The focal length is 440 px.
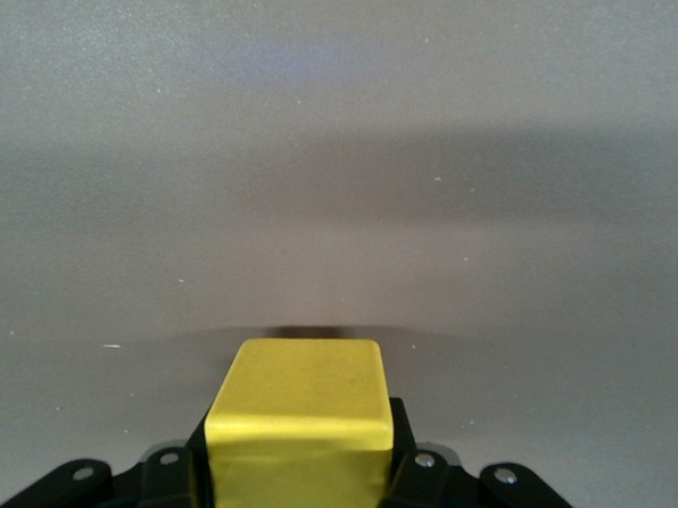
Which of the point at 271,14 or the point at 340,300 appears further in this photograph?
the point at 340,300

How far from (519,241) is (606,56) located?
2.65 inches

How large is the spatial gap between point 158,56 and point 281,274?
8.6 centimetres

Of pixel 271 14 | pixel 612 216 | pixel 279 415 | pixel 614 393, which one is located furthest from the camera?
pixel 614 393

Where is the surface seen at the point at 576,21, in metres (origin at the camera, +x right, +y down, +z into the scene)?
(0.076, -0.075, 0.141)

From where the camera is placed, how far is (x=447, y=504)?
9.8 cm

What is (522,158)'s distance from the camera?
0.156 meters

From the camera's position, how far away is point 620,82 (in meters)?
0.147

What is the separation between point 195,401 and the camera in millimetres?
191

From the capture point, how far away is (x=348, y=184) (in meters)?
0.159

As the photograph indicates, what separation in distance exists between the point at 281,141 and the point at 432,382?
0.117 m

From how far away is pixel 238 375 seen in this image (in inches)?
5.38

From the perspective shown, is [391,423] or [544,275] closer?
[391,423]

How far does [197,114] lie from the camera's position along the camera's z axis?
0.498 ft

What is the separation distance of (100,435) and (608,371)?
22.6cm

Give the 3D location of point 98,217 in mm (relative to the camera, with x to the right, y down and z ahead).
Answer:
(-90, -14, 164)

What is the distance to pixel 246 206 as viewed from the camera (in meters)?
0.162

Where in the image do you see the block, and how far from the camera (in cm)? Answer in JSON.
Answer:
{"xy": [298, 419], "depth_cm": 11.8}
